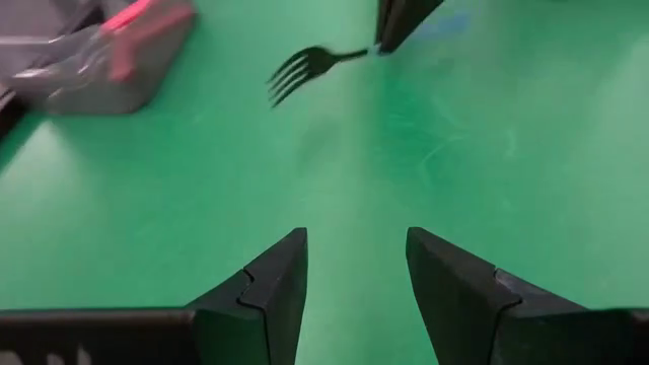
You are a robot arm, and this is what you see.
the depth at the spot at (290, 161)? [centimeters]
Maybe 25.7 centimeters.

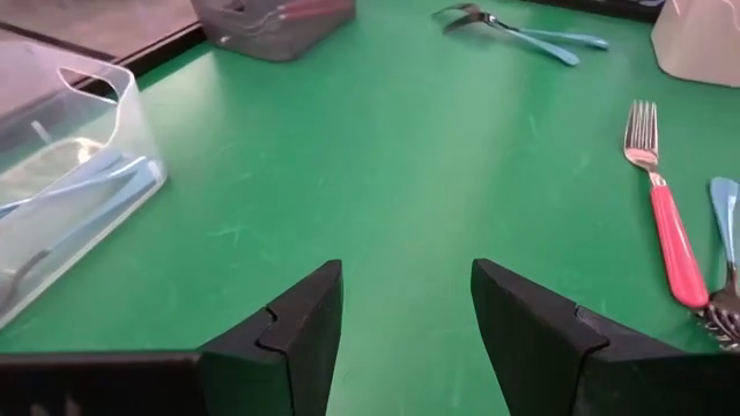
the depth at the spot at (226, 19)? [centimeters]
Maybe 40.8 centimeters.

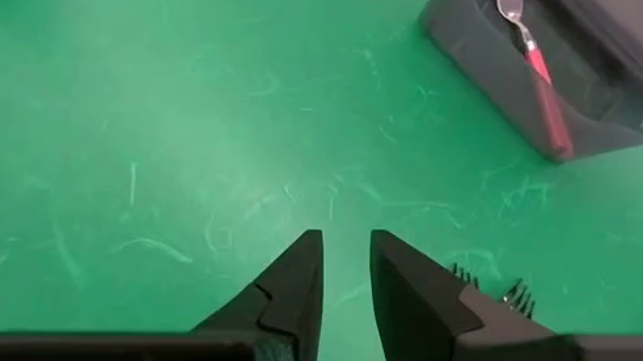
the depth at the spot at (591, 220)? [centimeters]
Maybe 36.3 centimeters.

